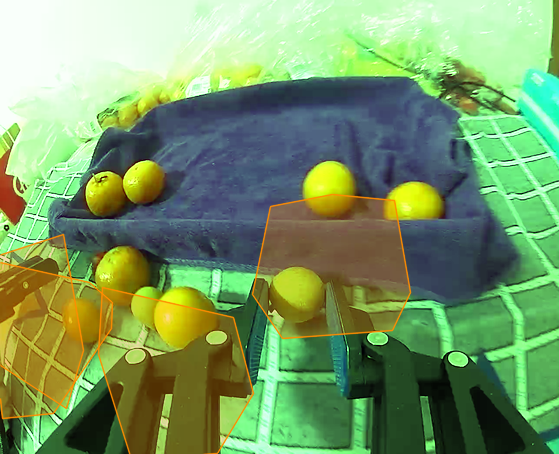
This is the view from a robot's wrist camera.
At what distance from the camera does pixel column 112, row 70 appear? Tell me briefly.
The depth of pixel column 112, row 70 is 305mm.
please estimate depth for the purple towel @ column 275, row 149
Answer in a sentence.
The z-distance from the camera to the purple towel @ column 275, row 149 is 233mm.
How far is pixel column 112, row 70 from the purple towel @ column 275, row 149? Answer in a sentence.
Going straight from pixel column 112, row 70 to the purple towel @ column 275, row 149 covers 318mm.
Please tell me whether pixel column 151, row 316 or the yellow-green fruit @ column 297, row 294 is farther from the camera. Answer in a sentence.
Checking pixel column 151, row 316 against the yellow-green fruit @ column 297, row 294, the farther from the camera turns out to be pixel column 151, row 316.
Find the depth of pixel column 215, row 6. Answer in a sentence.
Relative to the camera, pixel column 215, row 6 sits at a depth of 280mm.
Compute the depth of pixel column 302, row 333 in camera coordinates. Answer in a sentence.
In this image, the depth of pixel column 302, row 333 is roughly 128mm.
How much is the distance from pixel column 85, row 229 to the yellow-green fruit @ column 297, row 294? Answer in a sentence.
The 3D distance between pixel column 85, row 229 and the yellow-green fruit @ column 297, row 294 comes to 178mm.
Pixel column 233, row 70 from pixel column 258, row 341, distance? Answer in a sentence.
A string stretched from pixel column 233, row 70 to pixel column 258, row 341 would measure 361mm.
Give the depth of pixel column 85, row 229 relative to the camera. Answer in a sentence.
The estimated depth of pixel column 85, row 229 from the camera is 176mm.
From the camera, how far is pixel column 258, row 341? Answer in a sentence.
The camera sees pixel column 258, row 341 at a depth of 90mm.
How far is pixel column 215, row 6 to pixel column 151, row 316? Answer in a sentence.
Pixel column 151, row 316 lies at a distance from pixel column 215, row 6 of about 394mm.
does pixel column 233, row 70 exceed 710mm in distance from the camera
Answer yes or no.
No
